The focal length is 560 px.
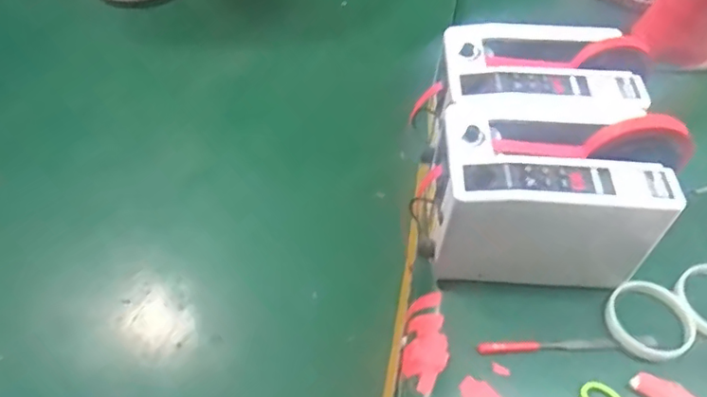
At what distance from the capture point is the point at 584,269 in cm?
59.9

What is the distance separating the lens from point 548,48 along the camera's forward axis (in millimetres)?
672

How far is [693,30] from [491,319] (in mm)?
537

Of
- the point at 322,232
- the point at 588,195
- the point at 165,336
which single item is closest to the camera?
the point at 588,195

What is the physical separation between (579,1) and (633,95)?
18.08 inches

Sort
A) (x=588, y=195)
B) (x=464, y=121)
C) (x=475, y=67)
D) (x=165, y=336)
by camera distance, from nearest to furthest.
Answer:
(x=588, y=195) → (x=464, y=121) → (x=475, y=67) → (x=165, y=336)

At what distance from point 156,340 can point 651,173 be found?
1.202 m

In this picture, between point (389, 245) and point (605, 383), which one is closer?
point (605, 383)

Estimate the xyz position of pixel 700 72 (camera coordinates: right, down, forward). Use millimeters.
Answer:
(546, -198, 880)

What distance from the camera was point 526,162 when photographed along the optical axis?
54.0cm

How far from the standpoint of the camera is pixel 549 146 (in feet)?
1.887

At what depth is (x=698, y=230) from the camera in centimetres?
66.5

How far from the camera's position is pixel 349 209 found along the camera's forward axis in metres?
1.526

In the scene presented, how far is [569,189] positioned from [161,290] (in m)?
1.212

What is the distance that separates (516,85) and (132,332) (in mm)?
1204

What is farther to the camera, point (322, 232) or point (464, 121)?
point (322, 232)

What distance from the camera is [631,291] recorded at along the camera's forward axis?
615mm

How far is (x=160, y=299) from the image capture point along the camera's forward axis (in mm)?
1459

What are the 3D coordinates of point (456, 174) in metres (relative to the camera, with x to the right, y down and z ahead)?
(0.099, -0.023, 0.540)

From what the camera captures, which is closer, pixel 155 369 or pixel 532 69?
pixel 532 69

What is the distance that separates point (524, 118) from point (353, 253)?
3.281 feet

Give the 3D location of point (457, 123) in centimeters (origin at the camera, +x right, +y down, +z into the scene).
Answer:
(10.6, -7.7, 57.3)

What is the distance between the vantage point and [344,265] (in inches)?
60.41
